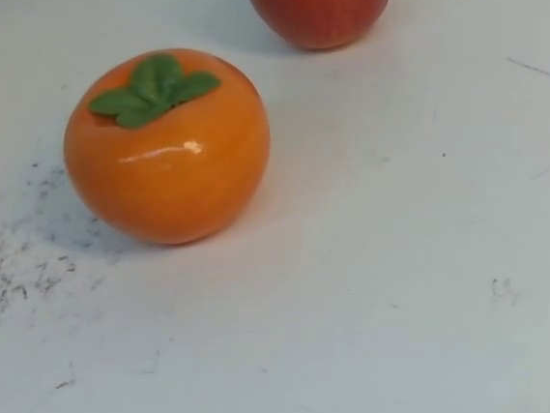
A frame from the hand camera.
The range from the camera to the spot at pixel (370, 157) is 401 mm.
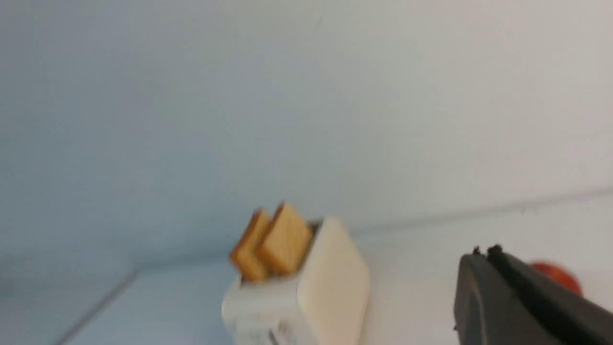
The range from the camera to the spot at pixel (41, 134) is 946 mm.
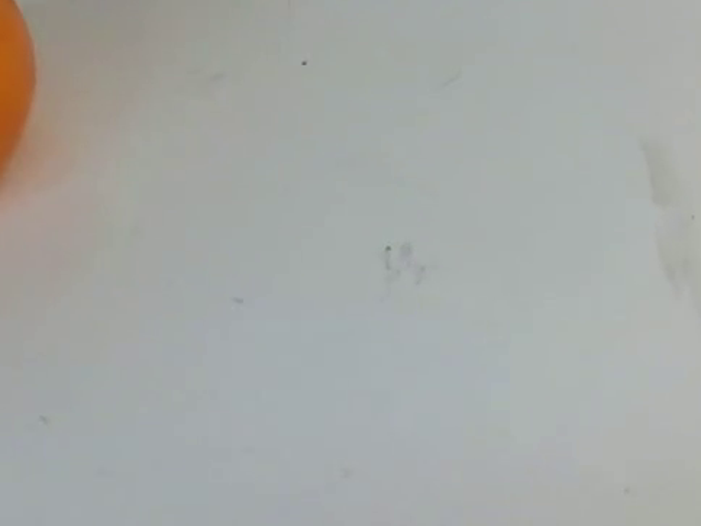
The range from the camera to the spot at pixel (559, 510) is 266 mm.
